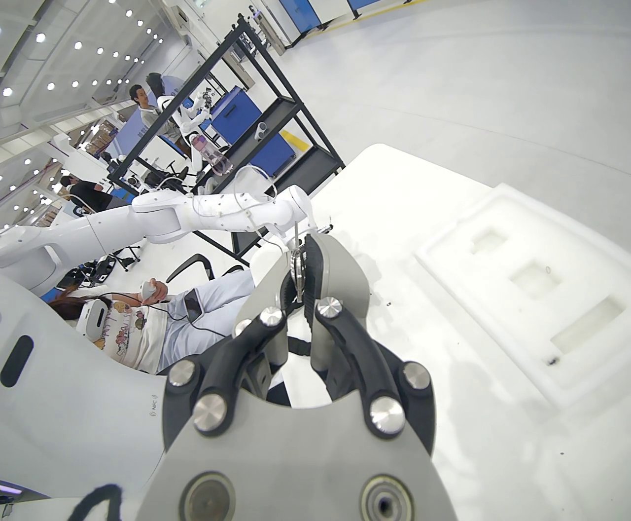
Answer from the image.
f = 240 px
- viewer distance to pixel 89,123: 519.9 cm
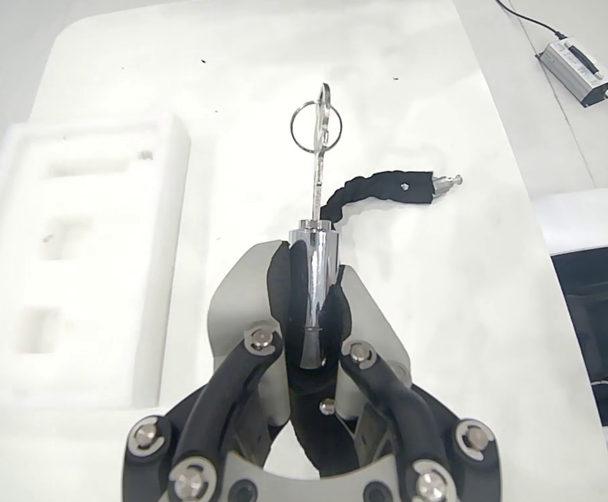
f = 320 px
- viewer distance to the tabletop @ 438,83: 40.2 cm
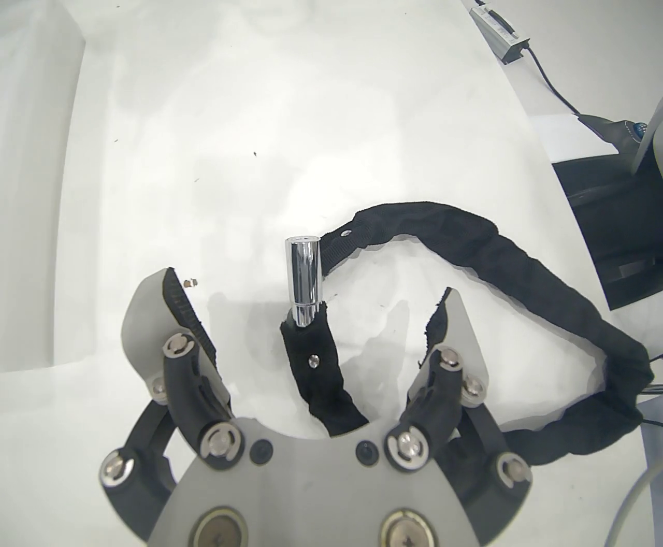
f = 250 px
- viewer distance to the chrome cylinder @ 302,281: 12.0 cm
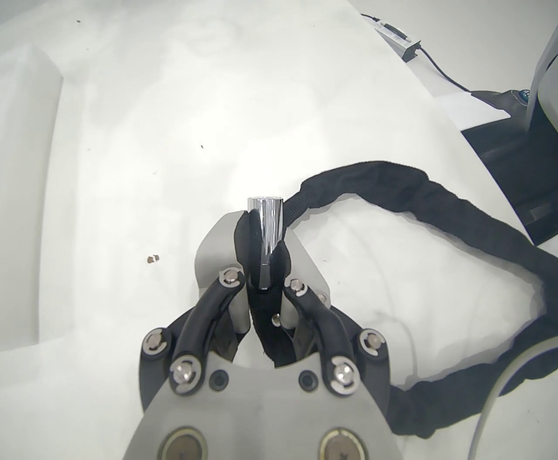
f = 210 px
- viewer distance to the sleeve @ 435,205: 14.4 cm
